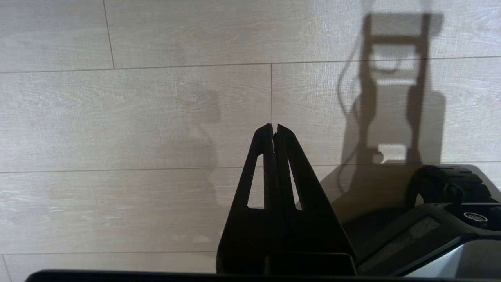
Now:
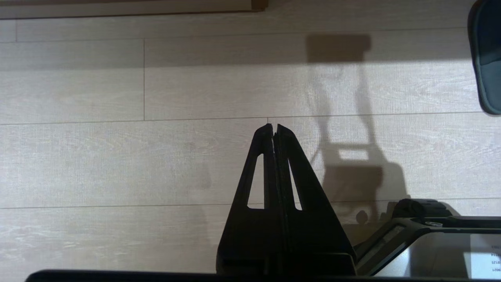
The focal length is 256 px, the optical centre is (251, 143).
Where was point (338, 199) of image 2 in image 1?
[351, 161]
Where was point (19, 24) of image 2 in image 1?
out of view
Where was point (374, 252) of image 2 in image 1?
[396, 247]
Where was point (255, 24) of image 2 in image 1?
out of view
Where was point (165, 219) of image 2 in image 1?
[155, 183]
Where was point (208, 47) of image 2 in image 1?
out of view
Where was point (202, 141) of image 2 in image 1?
[190, 95]
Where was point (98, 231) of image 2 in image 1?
[84, 196]
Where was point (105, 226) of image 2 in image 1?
[90, 191]
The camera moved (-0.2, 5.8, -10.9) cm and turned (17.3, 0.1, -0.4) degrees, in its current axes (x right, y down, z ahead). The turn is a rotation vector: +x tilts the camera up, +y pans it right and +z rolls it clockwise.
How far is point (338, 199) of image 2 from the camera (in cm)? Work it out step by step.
In image 1: (351, 161)
Lens distortion: small
Without the rotation = (351, 161) rotated by (-17.3, -0.1, 0.4) degrees = (357, 244)
Shift in y = 244 − 199 = 45 px
Pixels from centre = 244 − 143 = 101 px
Depth = (focal length × move down − pixels from centre × move ahead) / shift = (256 × 5.8 − 101 × (-10.9)) / 45 = (1484.8 − (-1100.9)) / 45 = 2585.7 / 45 = 57.5 cm
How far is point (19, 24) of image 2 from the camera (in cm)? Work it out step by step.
In image 1: out of view, so can't triangulate
Depth by eye ≈ 60.4 cm
